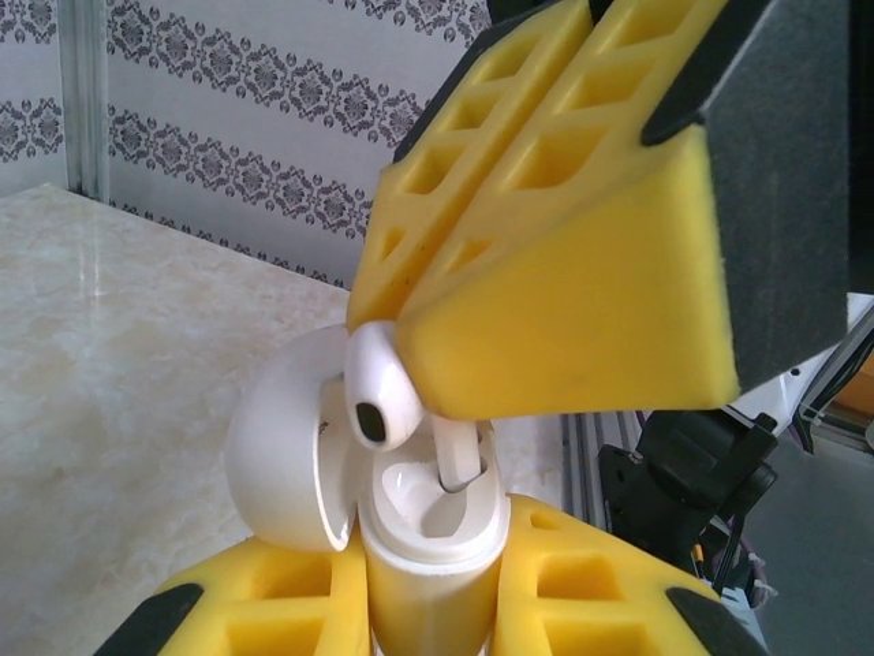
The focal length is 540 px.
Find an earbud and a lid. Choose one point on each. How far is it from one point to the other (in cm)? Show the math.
Earbud: pixel (384, 406), depth ≈ 6.4 cm
Lid: pixel (295, 461), depth ≈ 6.3 cm
Offset in the image plane ≈ 1.2 cm
Depth offset = 6.4 − 6.3 = 0.1 cm
Distance = √(offset in the image plane² + depth offset²) = √(1.2² + 0.1²) = 1.2 cm
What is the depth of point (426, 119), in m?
0.10
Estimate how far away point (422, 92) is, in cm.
63.1
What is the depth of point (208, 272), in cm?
62.9
